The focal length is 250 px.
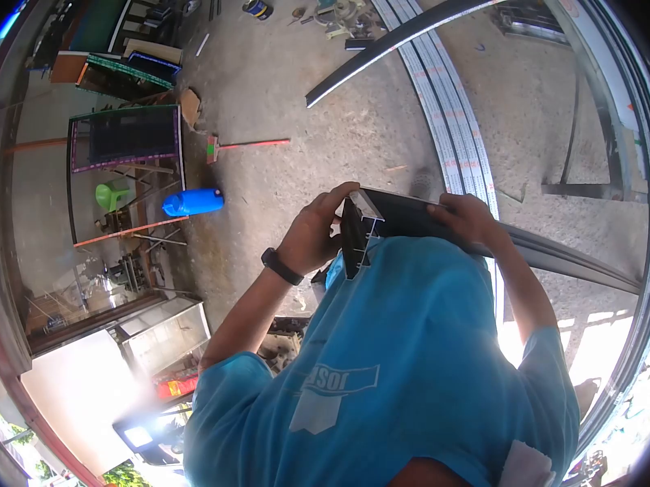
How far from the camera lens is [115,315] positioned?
1.899 m

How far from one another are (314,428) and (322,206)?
0.287m

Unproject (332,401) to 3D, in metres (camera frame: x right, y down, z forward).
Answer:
(0.007, 0.133, 0.180)

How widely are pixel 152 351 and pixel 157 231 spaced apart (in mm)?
1337

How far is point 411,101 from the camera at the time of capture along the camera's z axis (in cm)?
117.4

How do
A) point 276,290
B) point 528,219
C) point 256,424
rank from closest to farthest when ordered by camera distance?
1. point 256,424
2. point 276,290
3. point 528,219

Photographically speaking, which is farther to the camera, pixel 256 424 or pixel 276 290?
pixel 276 290

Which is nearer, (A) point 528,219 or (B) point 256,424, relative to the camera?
(B) point 256,424

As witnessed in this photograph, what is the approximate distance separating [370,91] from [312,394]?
1.516 metres

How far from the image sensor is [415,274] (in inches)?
12.12

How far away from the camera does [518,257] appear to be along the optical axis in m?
0.318

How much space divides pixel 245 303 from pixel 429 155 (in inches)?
47.10

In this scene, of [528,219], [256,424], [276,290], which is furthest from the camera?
[528,219]

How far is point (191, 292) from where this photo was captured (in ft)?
7.827

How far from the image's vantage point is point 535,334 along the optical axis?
0.840 feet

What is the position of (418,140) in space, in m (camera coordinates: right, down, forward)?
(0.506, -0.559, 1.200)

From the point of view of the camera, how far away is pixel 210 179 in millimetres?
1909

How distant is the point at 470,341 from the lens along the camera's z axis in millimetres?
225

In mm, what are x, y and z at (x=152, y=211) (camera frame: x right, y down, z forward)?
(-2002, -393, 2394)

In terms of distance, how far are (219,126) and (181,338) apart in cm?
208.7

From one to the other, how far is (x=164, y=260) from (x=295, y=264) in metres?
2.805

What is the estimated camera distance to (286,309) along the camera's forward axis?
1.814m
